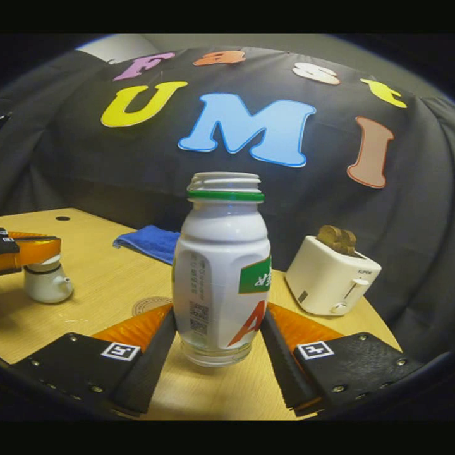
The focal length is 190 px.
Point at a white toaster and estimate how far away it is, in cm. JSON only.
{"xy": [329, 275], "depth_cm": 28.2}
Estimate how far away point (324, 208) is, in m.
0.443
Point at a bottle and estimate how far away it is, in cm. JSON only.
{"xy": [222, 254], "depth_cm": 9.0}
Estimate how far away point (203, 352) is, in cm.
11.5
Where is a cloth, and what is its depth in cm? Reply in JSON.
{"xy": [152, 241], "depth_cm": 46.4}
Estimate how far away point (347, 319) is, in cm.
31.2
